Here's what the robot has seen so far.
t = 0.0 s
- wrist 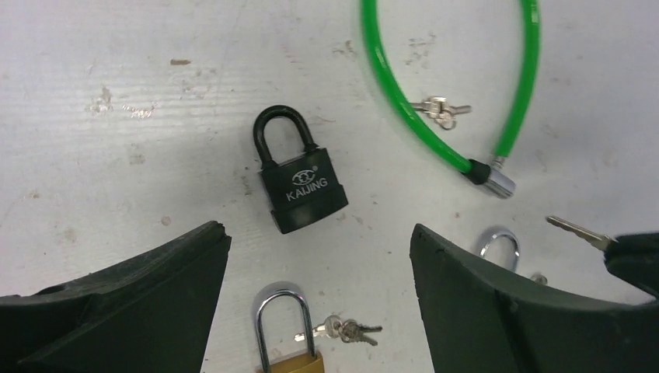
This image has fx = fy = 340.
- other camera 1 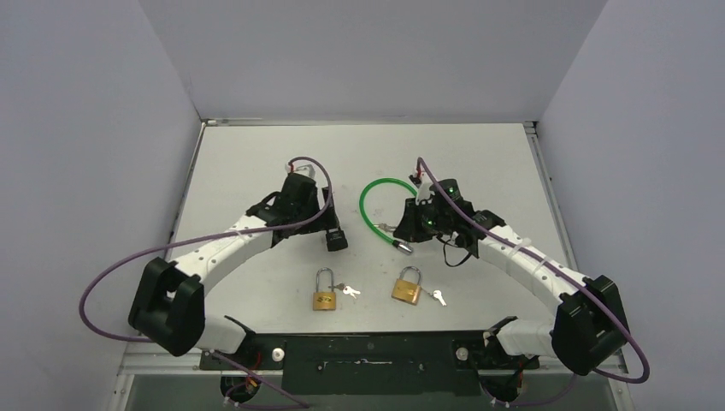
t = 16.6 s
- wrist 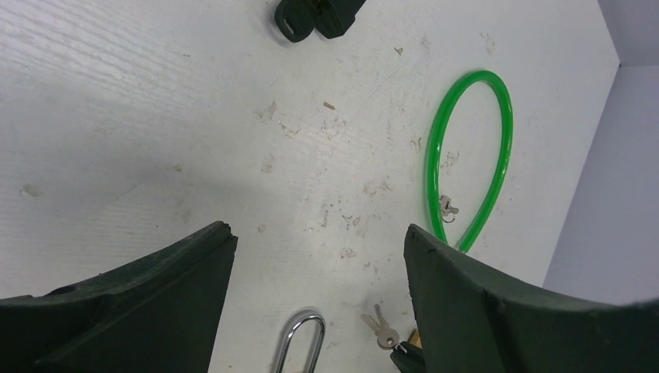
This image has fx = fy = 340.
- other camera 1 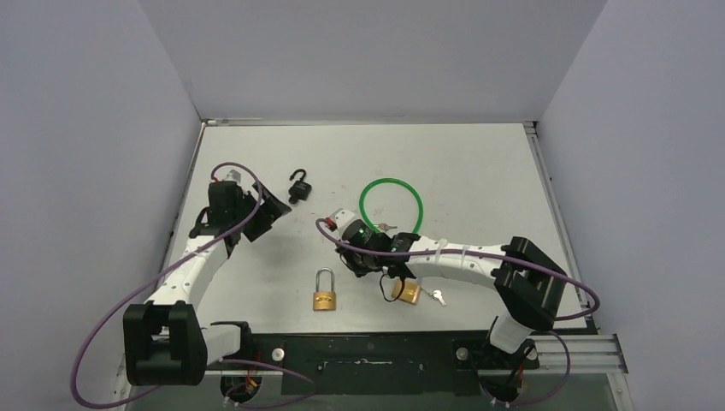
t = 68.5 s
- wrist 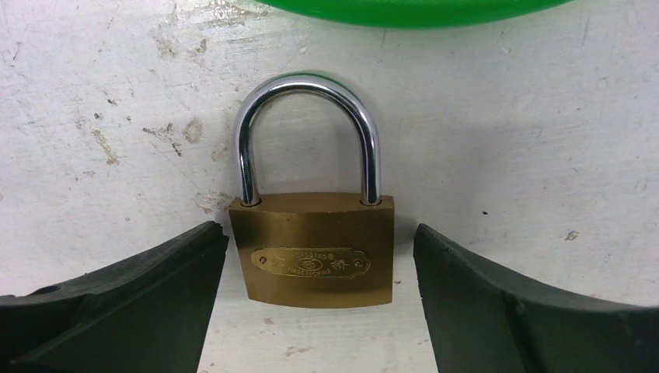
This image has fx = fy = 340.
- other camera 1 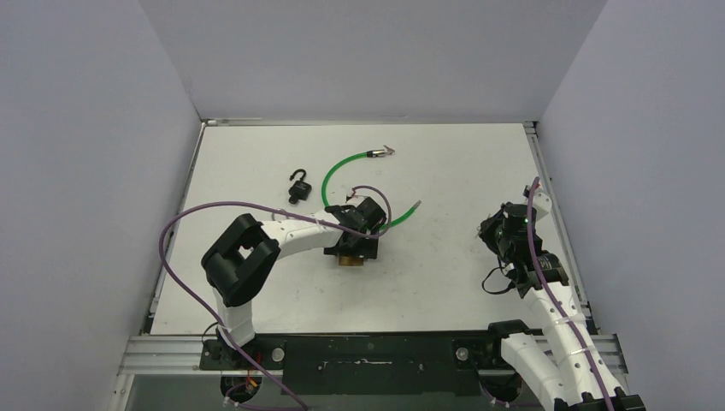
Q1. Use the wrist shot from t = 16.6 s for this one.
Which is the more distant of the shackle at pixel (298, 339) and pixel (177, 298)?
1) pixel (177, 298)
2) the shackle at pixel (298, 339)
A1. 2

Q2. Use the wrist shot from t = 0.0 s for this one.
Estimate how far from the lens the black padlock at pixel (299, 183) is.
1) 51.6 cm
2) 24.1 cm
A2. 2

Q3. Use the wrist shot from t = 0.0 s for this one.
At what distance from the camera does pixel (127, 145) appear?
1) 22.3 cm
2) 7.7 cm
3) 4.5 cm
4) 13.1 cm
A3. 1

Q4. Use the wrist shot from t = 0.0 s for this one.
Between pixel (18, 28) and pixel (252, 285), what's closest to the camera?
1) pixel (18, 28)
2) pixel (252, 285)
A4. 1

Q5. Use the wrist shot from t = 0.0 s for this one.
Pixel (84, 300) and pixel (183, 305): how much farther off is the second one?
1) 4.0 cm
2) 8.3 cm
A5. 1

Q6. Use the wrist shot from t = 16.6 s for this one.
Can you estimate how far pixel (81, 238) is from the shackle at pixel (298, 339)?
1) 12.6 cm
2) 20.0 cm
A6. 2

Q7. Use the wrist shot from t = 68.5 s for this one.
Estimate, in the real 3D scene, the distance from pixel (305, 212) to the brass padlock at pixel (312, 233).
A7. 1.0 cm

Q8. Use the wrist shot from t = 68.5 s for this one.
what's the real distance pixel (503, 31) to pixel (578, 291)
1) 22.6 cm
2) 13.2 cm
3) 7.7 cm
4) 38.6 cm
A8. 2

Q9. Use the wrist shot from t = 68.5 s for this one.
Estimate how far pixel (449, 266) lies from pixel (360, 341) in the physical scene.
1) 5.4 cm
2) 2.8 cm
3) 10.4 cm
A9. 3

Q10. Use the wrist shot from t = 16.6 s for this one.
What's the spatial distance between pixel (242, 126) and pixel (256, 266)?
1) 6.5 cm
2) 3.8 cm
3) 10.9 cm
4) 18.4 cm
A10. 3

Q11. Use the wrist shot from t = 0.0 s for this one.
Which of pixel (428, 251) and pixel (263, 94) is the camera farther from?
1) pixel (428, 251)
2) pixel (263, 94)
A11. 2

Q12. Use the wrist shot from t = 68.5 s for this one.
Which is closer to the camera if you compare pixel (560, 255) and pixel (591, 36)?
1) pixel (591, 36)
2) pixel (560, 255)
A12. 1

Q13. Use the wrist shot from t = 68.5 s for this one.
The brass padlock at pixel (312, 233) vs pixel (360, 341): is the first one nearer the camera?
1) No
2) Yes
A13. 2

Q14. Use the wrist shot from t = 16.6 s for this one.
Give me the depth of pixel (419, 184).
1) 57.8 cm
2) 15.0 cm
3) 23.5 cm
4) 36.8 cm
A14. 4

